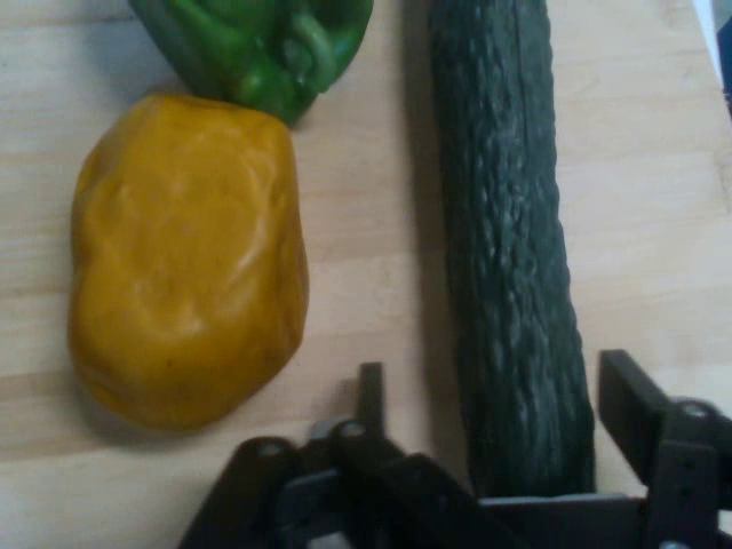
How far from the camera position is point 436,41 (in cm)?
20.7

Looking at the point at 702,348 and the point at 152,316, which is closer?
the point at 152,316

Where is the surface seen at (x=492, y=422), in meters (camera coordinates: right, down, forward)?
(0.032, 0.038, 0.179)

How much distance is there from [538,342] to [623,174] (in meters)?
0.087

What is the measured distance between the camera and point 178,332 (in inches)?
6.11

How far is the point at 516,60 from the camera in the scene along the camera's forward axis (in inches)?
7.65

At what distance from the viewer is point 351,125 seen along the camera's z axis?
0.761 feet

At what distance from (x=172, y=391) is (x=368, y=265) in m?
0.081

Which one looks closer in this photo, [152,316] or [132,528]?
[152,316]

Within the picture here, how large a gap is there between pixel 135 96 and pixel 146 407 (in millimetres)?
114

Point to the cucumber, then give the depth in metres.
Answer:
(508,262), 0.184 metres

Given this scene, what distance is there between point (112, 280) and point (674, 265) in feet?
0.566

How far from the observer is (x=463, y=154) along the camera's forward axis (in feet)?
0.639

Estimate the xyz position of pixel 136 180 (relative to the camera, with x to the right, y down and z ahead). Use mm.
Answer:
(-54, -22, 164)

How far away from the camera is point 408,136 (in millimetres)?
233

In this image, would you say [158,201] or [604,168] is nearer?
[158,201]

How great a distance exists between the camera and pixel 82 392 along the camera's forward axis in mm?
201

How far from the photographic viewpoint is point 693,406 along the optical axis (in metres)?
0.139

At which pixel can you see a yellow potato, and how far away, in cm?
[188, 262], 16.0 cm
